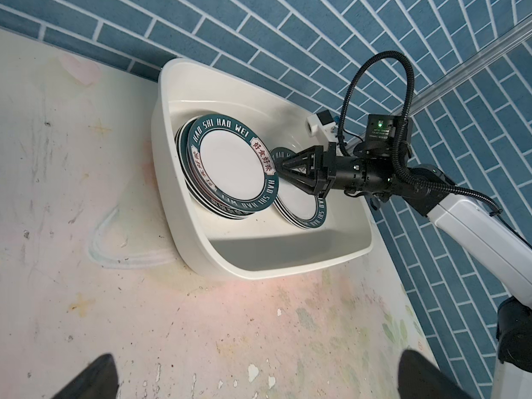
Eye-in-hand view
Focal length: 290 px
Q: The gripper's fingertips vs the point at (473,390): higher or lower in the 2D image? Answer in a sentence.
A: The gripper's fingertips are higher in the 2D image.
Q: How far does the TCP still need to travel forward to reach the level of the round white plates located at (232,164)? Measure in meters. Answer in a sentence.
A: Depth-wise, along the approach, the round white plates located at (232,164) lies in front of the fingers by 0.404 meters.
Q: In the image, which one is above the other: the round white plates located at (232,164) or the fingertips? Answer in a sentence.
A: In the image, the round white plates located at (232,164) is above the fingertips.
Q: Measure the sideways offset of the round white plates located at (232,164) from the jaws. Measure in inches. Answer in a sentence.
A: Relative to the jaws, the side-to-side position of the round white plates located at (232,164) is 1.4 inches left.
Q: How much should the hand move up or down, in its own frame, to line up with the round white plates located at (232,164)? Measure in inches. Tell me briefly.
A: Move the gripper 3.4 inches down.
